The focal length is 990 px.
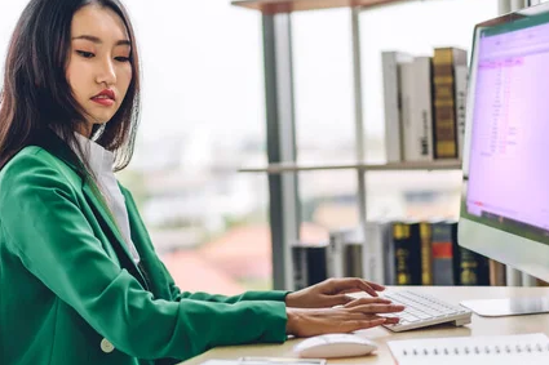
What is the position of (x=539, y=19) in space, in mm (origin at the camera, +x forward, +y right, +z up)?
(1558, 415, 255)

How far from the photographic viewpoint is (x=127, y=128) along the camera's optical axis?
6.40 ft

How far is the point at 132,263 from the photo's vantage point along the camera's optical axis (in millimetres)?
1621

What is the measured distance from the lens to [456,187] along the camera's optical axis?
2.89 meters

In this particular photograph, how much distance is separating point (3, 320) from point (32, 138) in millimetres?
311

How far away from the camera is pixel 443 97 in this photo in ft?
8.47

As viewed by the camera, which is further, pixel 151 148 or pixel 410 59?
pixel 151 148

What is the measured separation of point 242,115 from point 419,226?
0.83m

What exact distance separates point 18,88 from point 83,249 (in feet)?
1.42

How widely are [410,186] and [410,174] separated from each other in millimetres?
35

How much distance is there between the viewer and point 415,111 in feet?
8.60

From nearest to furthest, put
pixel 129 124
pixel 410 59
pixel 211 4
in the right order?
1. pixel 129 124
2. pixel 410 59
3. pixel 211 4

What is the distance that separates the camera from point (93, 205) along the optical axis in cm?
162

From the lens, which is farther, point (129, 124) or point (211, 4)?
point (211, 4)

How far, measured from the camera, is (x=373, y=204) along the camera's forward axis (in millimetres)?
2896

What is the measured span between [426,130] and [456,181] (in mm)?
346

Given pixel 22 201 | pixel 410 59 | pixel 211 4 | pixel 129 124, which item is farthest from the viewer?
pixel 211 4

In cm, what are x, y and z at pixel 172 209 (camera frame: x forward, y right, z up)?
(349, -36, -10)

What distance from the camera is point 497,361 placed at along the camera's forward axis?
1.21 meters

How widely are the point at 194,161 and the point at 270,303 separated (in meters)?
1.91

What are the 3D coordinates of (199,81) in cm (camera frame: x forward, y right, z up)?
(334, -25, 34)

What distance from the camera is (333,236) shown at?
2.79m

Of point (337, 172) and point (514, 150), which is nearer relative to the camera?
point (514, 150)
